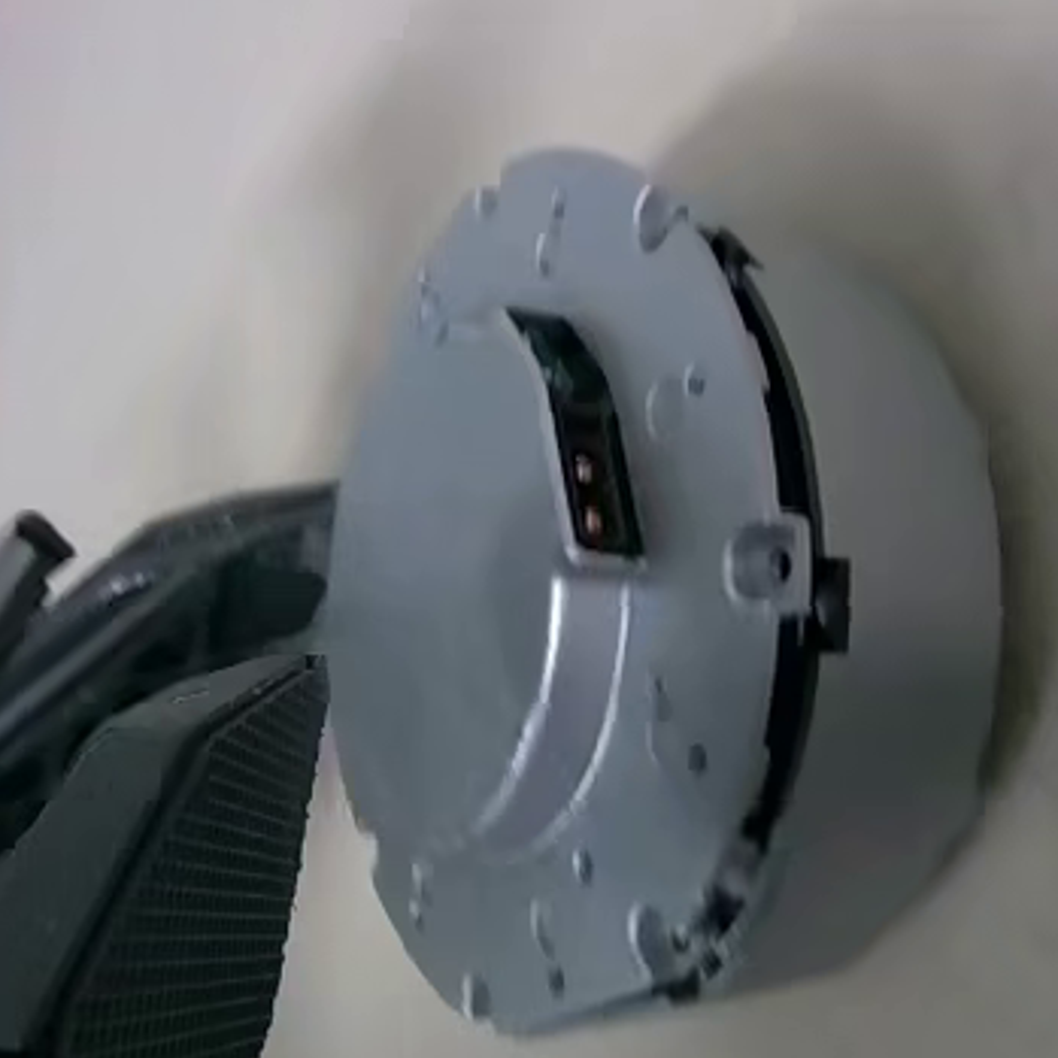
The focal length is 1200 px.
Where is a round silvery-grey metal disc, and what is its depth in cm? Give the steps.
Location: (547, 701)
Opposite edges: (503, 1029), (609, 159)
Size in the image = sqrt((609 - 503)^2 + (1029 - 159)^2) = 876 px
Actual size: about 8.1 cm
Distance = focal length * actual size / size in the image = 1200 * 8.1 / 876 = 11.1 cm
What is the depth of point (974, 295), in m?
0.117
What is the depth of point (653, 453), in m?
0.100
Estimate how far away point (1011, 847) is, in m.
0.111
